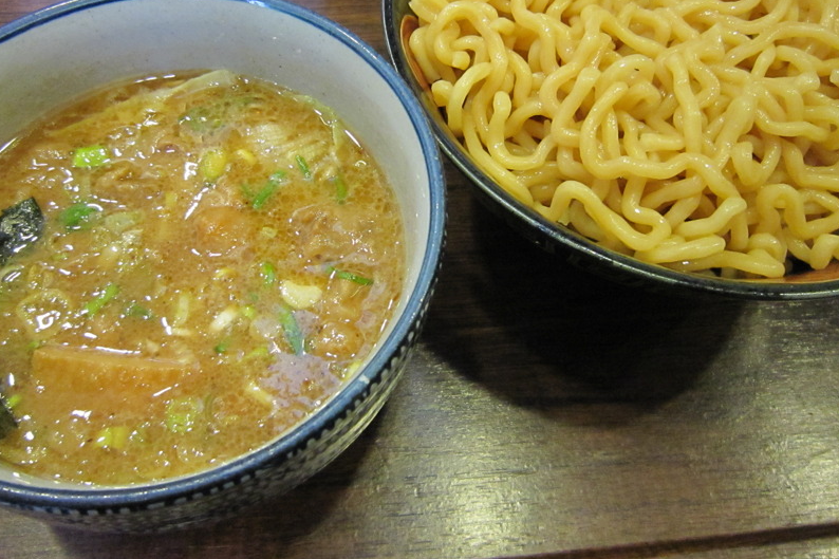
To fit around the brown broth, the fingers should spread 0.107 m.
The depth of the brown broth is 0.226 m.
